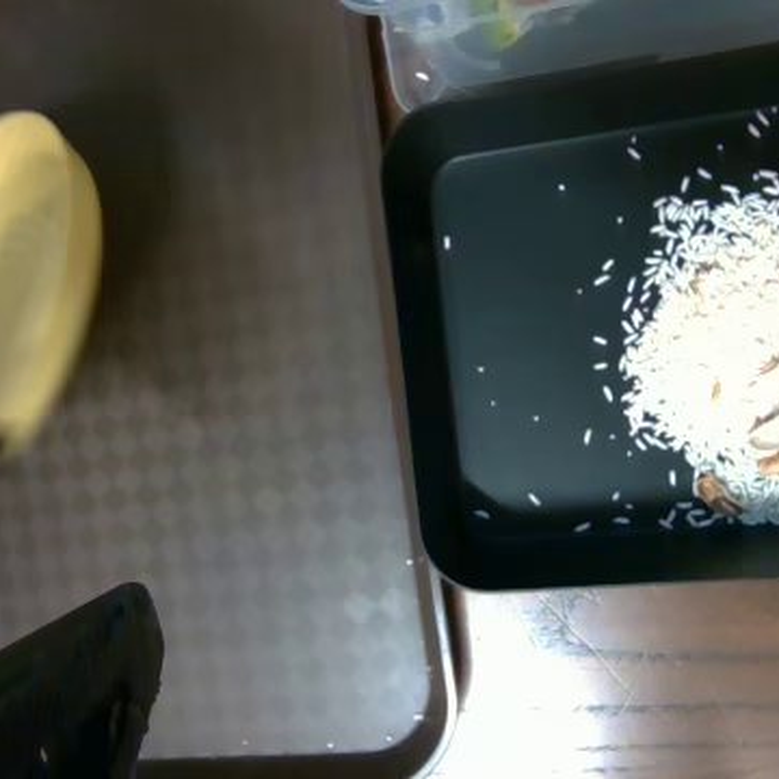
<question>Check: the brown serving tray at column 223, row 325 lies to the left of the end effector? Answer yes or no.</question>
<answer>yes</answer>
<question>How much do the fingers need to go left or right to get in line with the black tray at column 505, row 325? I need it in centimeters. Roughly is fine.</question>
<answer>1 cm right to line up with the black tray at column 505, row 325.</answer>
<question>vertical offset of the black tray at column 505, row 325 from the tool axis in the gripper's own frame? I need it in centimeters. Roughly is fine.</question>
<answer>The gripper's vertical error to the black tray at column 505, row 325, expressed in its own frame, is 3 cm down.</answer>
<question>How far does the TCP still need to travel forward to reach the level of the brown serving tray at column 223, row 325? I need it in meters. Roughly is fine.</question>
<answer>Still 0.23 m.</answer>
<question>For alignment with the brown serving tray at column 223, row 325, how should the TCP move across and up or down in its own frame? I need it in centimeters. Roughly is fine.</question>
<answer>To center the brown serving tray at column 223, row 325 on the tool axis, the gripper moves 12 cm left and 4 cm down.</answer>
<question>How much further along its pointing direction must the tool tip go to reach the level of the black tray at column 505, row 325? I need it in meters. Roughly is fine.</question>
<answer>0.21 m along the approach axis.</answer>
